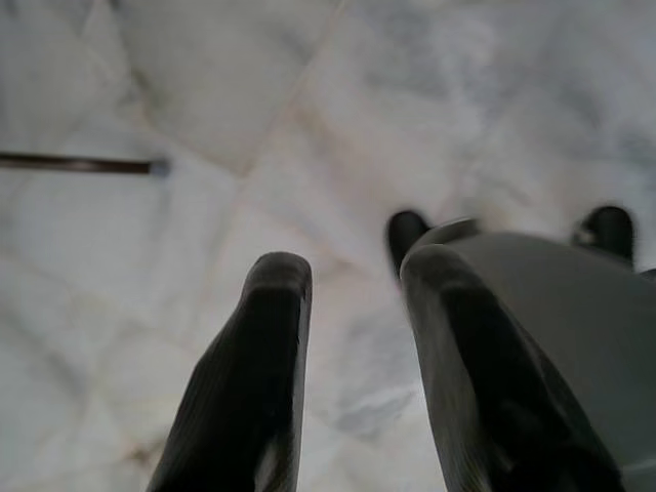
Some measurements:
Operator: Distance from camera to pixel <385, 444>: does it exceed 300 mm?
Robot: Yes.
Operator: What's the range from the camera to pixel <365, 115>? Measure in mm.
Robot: 591
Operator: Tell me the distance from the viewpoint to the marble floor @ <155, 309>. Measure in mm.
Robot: 687
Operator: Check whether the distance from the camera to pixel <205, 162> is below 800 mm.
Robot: Yes.
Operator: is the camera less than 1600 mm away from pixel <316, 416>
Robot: Yes.
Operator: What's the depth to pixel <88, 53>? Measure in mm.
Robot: 634
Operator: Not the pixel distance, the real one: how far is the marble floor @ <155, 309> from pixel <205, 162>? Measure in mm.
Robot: 261
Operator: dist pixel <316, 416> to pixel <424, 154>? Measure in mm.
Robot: 448
